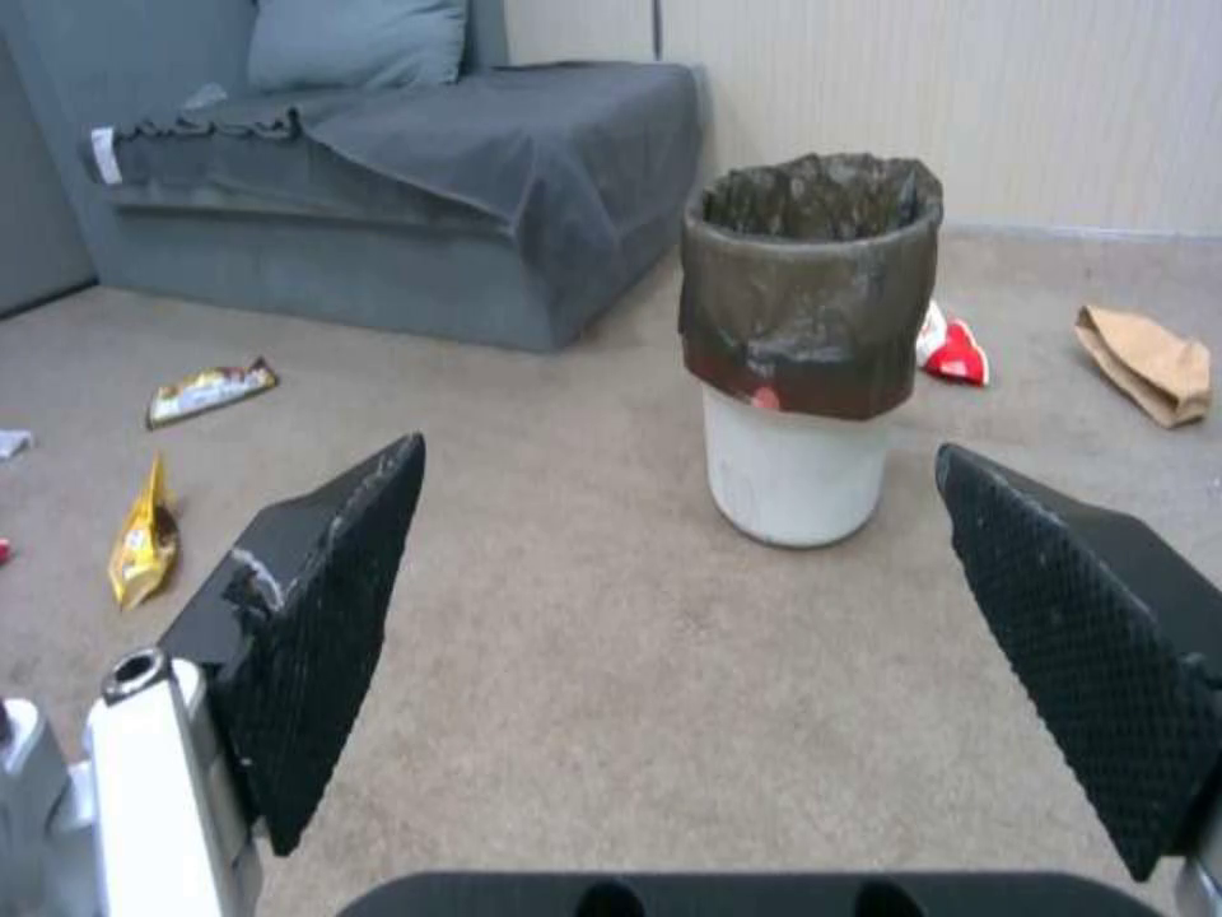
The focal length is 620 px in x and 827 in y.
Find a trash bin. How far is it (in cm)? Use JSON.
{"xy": [812, 250], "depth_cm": 53.5}
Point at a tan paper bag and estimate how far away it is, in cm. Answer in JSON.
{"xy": [1156, 367], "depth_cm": 82.4}
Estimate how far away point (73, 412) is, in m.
1.11
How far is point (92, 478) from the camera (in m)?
0.93
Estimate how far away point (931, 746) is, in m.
0.49
